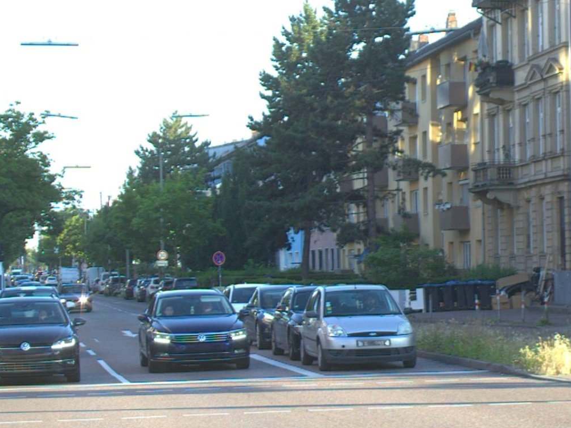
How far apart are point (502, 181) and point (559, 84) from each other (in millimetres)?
6710

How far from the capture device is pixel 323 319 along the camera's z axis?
33.1 metres

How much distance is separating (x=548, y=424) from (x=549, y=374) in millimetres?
8565

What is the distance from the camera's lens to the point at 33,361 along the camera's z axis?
3193 cm

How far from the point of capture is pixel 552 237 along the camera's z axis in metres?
75.2

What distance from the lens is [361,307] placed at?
32963mm

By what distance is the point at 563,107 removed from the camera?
72979mm

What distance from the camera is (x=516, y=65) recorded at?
79.2 metres

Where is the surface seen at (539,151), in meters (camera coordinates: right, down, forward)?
(9.83, -2.42, 75.49)

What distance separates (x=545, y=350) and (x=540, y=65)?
4654 centimetres

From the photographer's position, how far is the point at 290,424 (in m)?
17.0

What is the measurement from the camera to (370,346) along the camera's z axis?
3295 centimetres

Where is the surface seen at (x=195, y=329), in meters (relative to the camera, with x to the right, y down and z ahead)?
(-1.58, 2.01, 34.22)

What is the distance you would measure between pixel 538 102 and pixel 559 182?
12.8ft

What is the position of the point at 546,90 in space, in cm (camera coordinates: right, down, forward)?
(1008, -475, 7538)

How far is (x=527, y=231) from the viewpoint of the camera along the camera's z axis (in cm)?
7863
